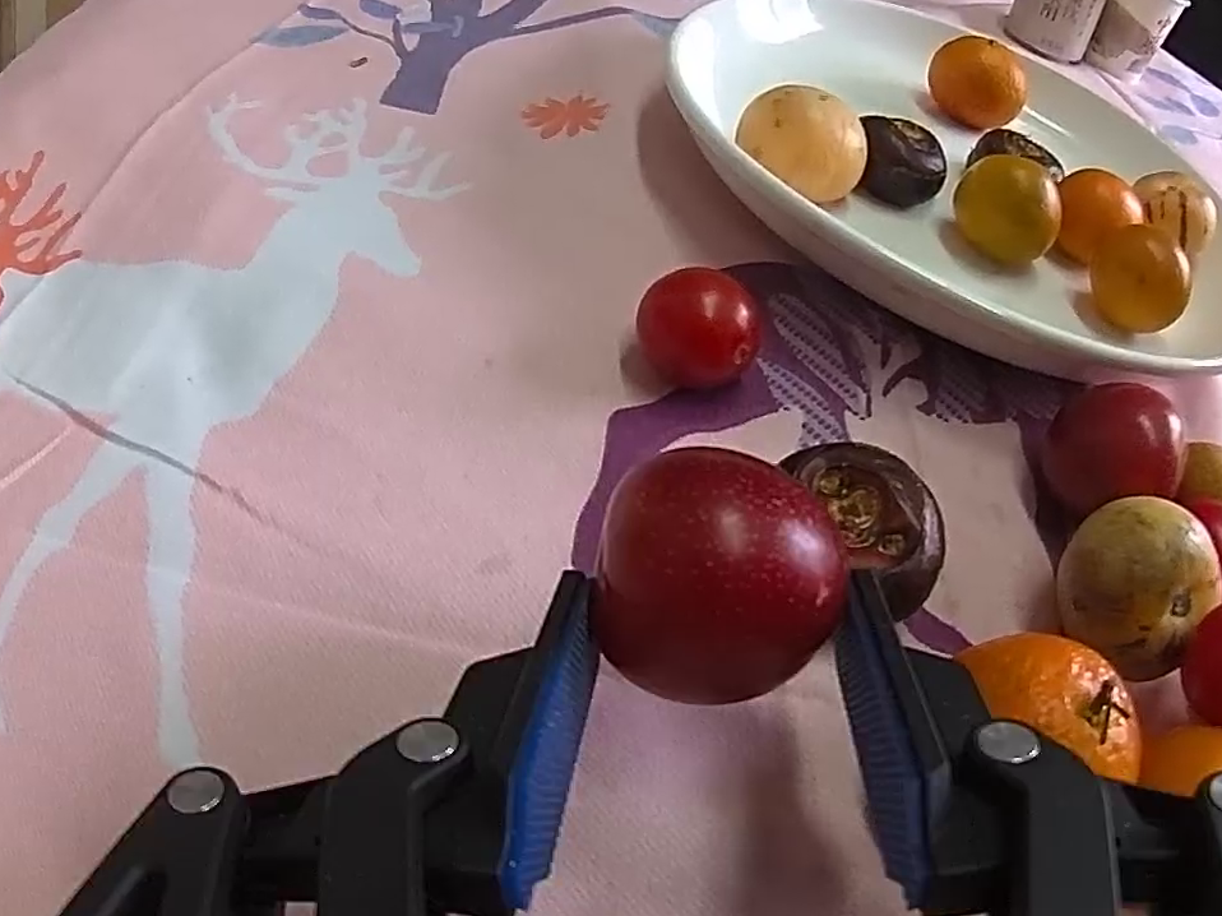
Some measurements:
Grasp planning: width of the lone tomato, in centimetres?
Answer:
It measures about 3.0 centimetres.
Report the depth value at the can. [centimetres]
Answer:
The can sits about 47.6 centimetres away.
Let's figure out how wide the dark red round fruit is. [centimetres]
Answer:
Looks like 3.5 centimetres.
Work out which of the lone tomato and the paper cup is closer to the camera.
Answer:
the lone tomato
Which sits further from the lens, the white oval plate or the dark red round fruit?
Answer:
The white oval plate is farther.
